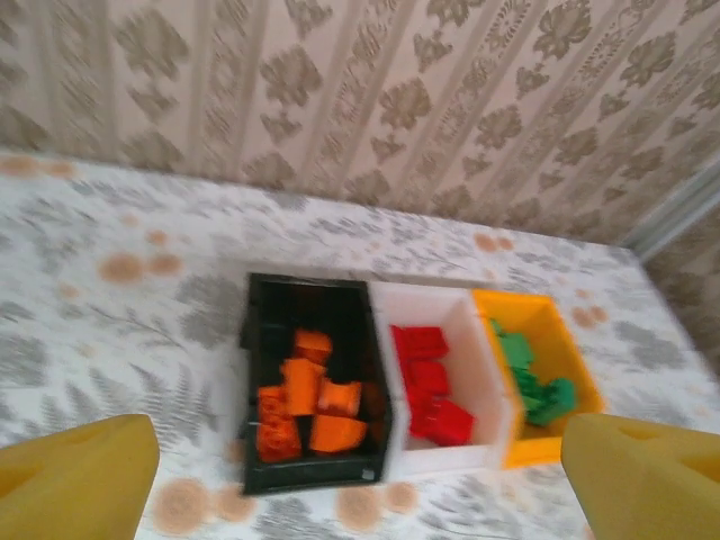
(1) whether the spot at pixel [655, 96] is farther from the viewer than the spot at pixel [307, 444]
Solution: yes
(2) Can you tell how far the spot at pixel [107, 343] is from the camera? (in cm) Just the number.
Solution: 39.2
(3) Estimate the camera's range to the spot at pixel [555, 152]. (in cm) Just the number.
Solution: 63.9
